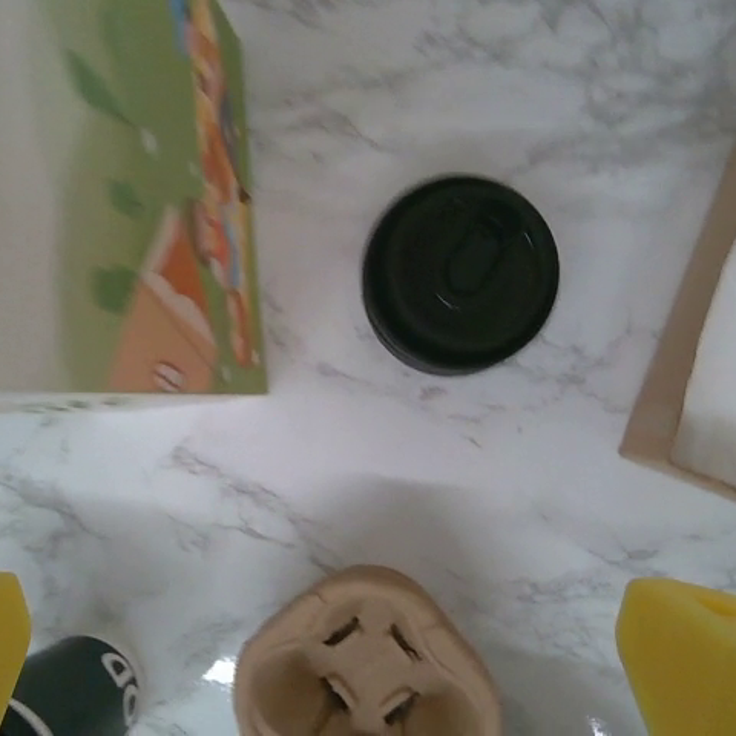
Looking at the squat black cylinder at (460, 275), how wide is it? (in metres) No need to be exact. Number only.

0.09

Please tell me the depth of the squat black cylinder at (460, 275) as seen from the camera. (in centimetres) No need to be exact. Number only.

26

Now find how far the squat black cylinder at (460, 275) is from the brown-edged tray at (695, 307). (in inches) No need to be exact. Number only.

4

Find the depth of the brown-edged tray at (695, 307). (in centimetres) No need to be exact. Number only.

27

